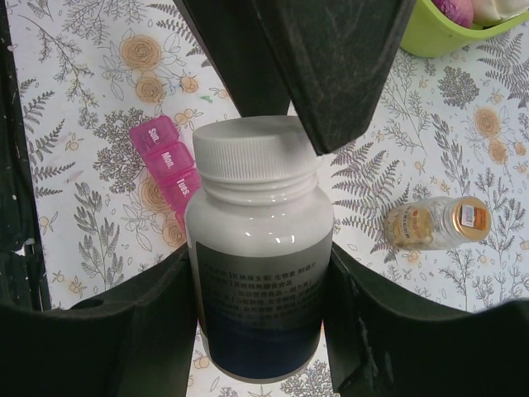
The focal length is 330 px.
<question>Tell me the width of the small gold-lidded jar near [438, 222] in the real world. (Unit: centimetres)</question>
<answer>5 cm</answer>
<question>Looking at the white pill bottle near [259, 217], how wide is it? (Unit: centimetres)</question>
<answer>5 cm</answer>
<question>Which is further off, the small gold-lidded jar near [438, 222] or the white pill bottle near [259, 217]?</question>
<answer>the small gold-lidded jar</answer>
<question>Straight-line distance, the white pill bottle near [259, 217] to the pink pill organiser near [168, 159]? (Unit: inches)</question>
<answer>9 in</answer>
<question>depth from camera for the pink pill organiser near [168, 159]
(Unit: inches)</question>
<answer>12 in</answer>
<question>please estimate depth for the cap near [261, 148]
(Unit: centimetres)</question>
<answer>8 cm</answer>
